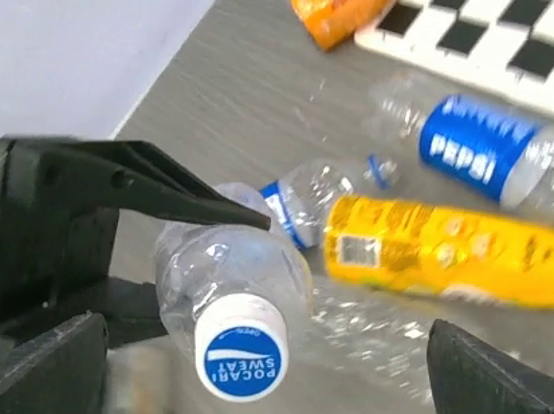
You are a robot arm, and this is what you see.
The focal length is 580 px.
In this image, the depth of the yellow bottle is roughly 38.5 cm.
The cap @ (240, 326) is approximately 2.8 cm in width.
